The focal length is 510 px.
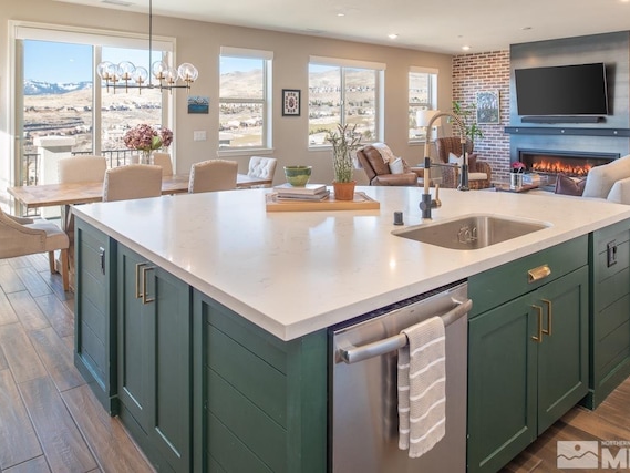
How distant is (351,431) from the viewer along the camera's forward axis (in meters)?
1.27

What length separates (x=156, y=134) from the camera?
16.5ft

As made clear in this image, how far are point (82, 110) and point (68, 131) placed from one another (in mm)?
306

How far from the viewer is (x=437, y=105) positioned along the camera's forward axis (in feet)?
33.3

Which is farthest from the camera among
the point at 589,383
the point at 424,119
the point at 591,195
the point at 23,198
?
the point at 424,119

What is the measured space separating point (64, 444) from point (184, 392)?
2.86ft

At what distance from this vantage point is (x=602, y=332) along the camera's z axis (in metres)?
2.33

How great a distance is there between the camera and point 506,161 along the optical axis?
9761 millimetres

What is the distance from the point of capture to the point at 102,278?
7.48ft

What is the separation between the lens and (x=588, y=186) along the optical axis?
5.02 meters

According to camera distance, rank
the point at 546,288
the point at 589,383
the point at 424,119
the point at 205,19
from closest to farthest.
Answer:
the point at 546,288
the point at 589,383
the point at 205,19
the point at 424,119

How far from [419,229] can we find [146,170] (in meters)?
2.71

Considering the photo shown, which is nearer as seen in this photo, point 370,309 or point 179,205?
point 370,309

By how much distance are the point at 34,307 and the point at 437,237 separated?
309 cm

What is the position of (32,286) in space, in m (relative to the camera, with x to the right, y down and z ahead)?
(-2.39, 0.42, 4.30)

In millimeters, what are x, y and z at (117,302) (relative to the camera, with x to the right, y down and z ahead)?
(-837, 282, 2161)

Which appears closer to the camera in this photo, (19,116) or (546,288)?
(546,288)

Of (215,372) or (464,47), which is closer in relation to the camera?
(215,372)

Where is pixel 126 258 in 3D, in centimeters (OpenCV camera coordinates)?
(-75, 9, 204)

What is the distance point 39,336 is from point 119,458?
1.58 meters

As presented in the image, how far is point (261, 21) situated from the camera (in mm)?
6836

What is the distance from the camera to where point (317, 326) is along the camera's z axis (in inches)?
45.6

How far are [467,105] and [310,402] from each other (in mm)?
10042
